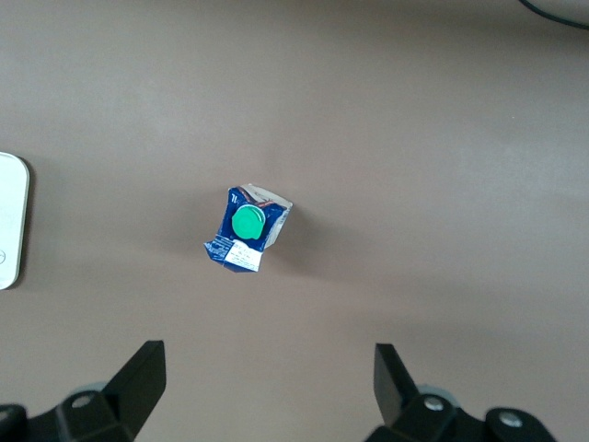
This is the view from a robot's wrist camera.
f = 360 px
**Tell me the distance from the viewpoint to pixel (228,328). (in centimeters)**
57.6

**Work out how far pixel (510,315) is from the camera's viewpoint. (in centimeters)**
55.8

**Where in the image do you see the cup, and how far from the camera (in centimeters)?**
Not visible.

